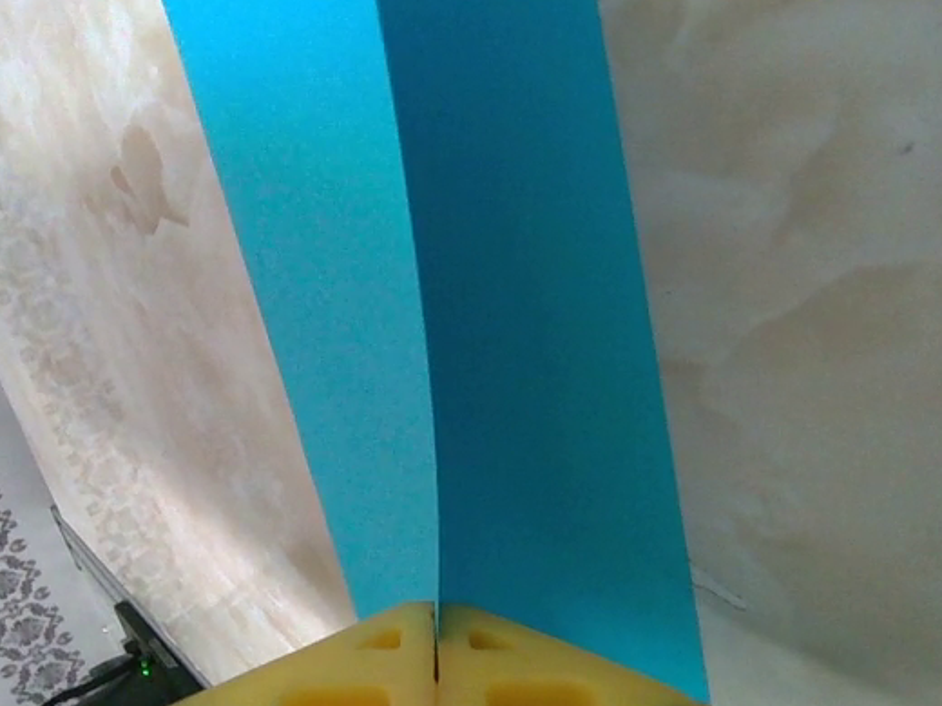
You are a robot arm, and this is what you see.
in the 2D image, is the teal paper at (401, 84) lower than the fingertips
no

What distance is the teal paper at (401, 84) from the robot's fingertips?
6.8 cm

